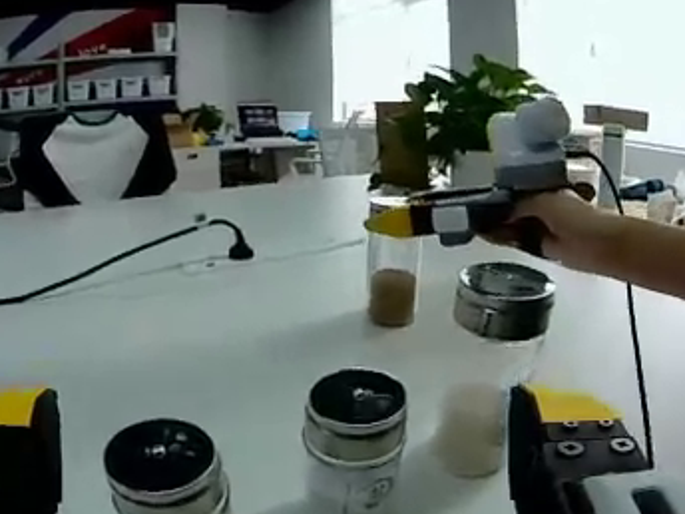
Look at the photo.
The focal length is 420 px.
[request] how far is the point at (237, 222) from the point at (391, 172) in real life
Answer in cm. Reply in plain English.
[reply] Roughly 54.4 centimeters in a straight line.
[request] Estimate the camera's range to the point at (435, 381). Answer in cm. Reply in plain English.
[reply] It's 32.8 centimeters away.
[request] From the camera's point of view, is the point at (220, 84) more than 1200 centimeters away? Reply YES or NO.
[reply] NO
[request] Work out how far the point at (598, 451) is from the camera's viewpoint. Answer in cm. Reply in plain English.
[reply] Approximately 7.6 centimeters.
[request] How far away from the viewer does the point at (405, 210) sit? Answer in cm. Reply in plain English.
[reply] Roughly 35.3 centimeters from the viewpoint.
